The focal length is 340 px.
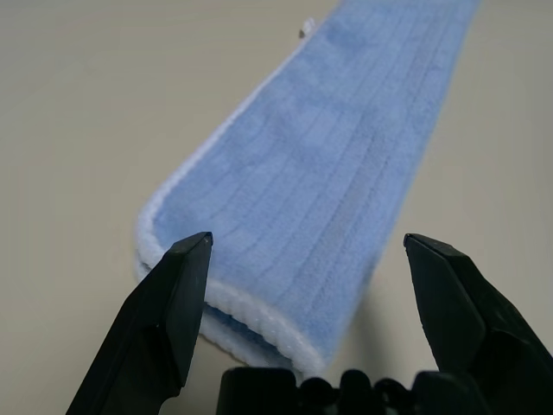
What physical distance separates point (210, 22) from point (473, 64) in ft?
0.646

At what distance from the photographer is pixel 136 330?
2.58 inches

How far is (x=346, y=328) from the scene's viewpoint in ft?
0.479

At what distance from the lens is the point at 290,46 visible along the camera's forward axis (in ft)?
0.760

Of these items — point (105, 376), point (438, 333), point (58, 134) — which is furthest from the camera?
point (58, 134)

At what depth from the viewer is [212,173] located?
164 mm

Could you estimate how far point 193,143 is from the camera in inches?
7.34

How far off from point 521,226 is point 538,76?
0.448 feet

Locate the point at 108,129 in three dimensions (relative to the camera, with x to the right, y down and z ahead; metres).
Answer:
(-0.093, -0.047, 0.192)

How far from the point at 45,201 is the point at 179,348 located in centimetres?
13.6

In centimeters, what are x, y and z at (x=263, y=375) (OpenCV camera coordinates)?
(-0.2, 2.9, 6.0)

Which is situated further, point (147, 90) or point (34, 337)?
point (147, 90)

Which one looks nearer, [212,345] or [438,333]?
[438,333]

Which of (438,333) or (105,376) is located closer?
(105,376)

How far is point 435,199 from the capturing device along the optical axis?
187mm

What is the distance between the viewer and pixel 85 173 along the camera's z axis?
6.97 inches

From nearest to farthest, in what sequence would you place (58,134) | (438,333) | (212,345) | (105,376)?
(105,376), (438,333), (212,345), (58,134)

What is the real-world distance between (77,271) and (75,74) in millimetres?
136

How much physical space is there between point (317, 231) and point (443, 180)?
0.302ft

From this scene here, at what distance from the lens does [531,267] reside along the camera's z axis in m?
0.164

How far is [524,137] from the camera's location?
210 millimetres

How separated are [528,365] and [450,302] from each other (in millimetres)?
23

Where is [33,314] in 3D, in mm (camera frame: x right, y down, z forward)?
(-101, 44, 142)
